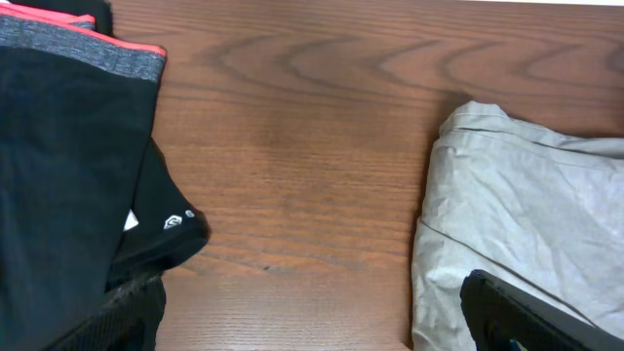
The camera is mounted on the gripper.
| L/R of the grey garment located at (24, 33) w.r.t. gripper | left |
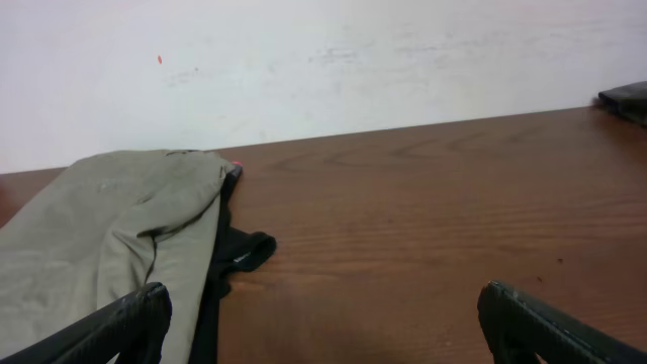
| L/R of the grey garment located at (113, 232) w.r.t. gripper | left |
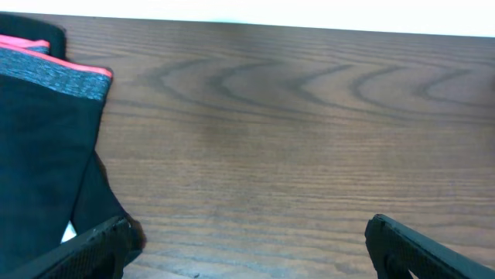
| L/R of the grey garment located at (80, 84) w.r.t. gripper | left |
